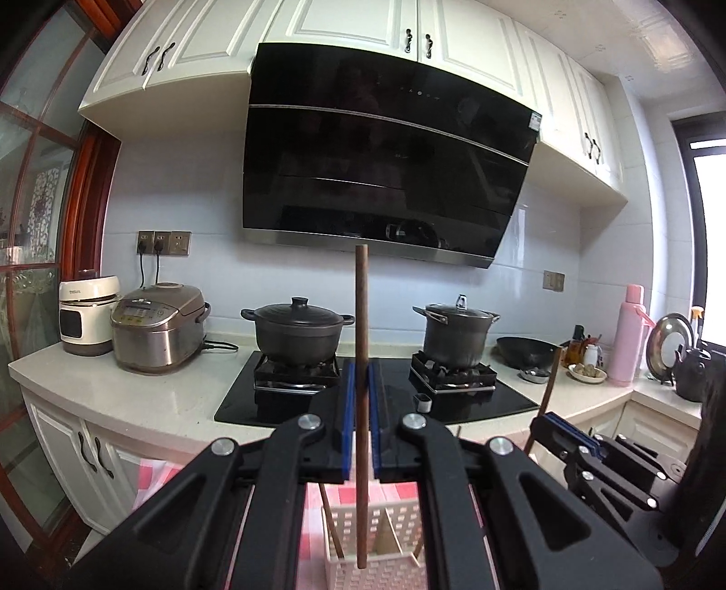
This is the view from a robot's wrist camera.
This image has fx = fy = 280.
(1) How far is the black casserole near <297, 329> from me, looking through this camera?
Solution: About 625 millimeters.
(2) How far is the point at <290, 161> from where the picture was taken?
Solution: About 715 millimeters.
(3) In terms of distance from the camera, does the white perforated utensil basket near <399, 513> exceed the point at <212, 346>? (yes/no)
Solution: No.
(4) Using depth, how far is the wok near <527, 352> from the rice cooker near <157, 331>?
Solution: About 1221 millimeters.
